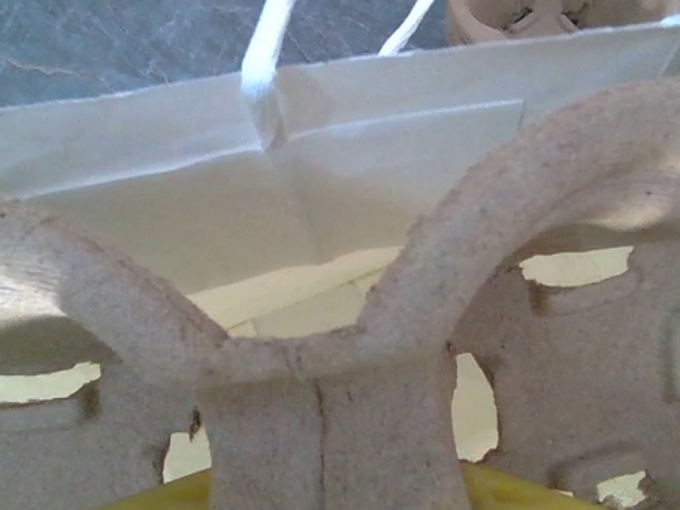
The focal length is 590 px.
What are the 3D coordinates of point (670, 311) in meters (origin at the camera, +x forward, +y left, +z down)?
(0.097, -0.056, 0.010)

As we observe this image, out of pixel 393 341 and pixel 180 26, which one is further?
pixel 180 26

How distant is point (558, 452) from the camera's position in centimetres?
9.7

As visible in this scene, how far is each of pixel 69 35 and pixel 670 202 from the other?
42.2cm

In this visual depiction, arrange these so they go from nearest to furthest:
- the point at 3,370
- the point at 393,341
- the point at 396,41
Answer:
the point at 393,341 < the point at 3,370 < the point at 396,41

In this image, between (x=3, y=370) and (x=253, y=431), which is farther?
(x=3, y=370)

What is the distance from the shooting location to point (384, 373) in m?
0.062

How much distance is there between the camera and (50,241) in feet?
0.205

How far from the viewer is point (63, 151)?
8.9 centimetres

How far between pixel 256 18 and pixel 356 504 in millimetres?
385

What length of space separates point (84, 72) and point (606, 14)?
12.80 inches

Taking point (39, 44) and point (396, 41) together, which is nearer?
point (396, 41)

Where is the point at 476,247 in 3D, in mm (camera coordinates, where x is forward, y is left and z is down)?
(62, -15, -1)

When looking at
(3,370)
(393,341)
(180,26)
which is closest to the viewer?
(393,341)

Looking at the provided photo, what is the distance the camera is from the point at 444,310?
0.202ft

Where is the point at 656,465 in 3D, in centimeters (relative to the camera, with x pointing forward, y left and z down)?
(10.0, -5.6, 3.7)

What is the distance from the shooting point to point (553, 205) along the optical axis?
0.066m

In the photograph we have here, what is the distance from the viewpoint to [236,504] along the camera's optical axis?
6.2 cm

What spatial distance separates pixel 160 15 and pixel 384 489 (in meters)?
0.406

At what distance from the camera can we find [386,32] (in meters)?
0.382

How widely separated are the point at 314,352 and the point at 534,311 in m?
0.047

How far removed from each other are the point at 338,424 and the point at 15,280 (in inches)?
1.48

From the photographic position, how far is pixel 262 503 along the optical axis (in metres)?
0.061
